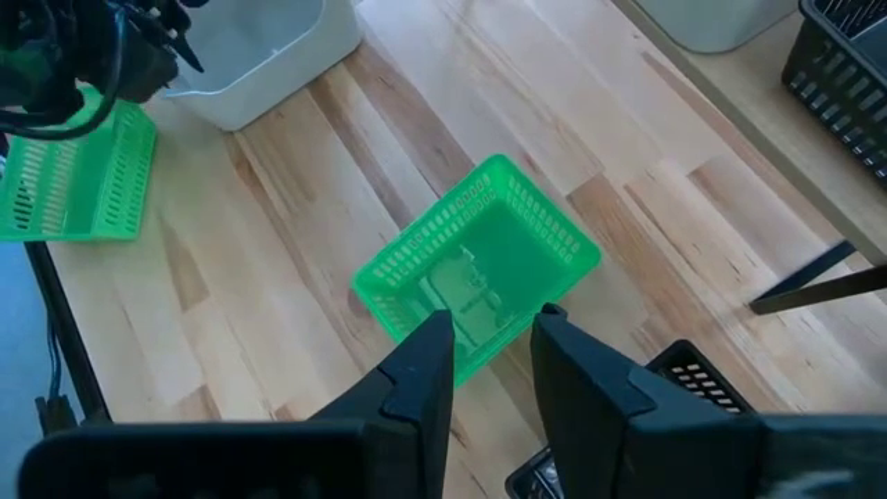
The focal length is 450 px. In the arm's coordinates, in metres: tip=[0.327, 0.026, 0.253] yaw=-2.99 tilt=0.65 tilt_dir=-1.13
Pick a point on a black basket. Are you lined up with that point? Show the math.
Black basket: at (833, 78)
Going straight down, the gripper lands at: (532, 358)
Offset right in the picture ≈ 0.138 m
Offset up in the picture ≈ 0.113 m
Picture right, in the arm's axes = (cos(yaw), sin(yaw)) = (cos(-2.99), sin(-2.99)) = (-0.989, -0.151)
Picture up, in the arm's axes = (-sin(yaw), cos(yaw)) = (0.151, -0.989)
Move = offset right * picture right + offset up * picture up = 0.138 * (-0.989, -0.151) + 0.113 * (0.151, -0.989) = (-0.119, -0.133) m
Target = tip + move = (0.327, 0.026) + (-0.119, -0.133) = (0.208, -0.107) m
Distance to move = sqrt((-0.119)^2 + (-0.133)^2) = 0.178 m
Lined up (within 0.02 m)? 0.178 >= 0.02, so no
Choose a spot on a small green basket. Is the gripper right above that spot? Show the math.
Small green basket: at (494, 254)
Going straight down, the gripper lands at: (532, 358)
Offset right in the picture ≈ -0.029 m
Offset up in the picture ≈ 0.087 m
Picture right, in the arm's axes = (cos(yaw), sin(yaw)) = (cos(-2.99), sin(-2.99)) = (-0.989, -0.151)
Picture up, in the arm's axes = (-sin(yaw), cos(yaw)) = (0.151, -0.989)
Move = offset right * picture right + offset up * picture up = -0.029 * (-0.989, -0.151) + 0.087 * (0.151, -0.989) = (0.042, -0.082) m
Target = tip + move = (0.327, 0.026) + (0.042, -0.082) = (0.369, -0.056) m
Distance to move = sqrt(0.042^2 + (-0.082)^2) = 0.092 m
Lined up (within 0.02 m)? 0.092 >= 0.02, so no
